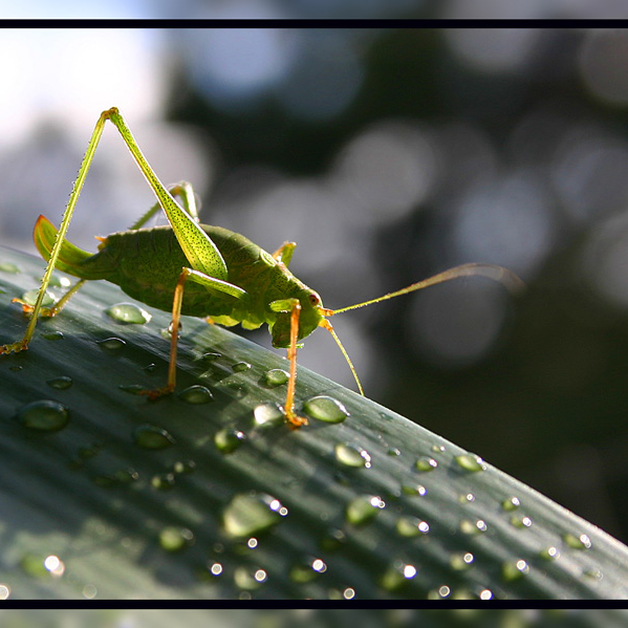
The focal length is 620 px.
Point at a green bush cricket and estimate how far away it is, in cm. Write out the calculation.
Location: (198, 271)
Opposite edges: (35, 237), (517, 287)
Size in the image = sqrt((517 - 35)^2 + (287 - 237)^2) = 485 px
True size: about 3.3 cm
Distance = focal length * true size / size in the image = 620 * 3.3 / 485 = 4.2 cm
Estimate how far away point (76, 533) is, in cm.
2.2
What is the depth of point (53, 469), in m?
0.023
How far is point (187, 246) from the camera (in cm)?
4.1
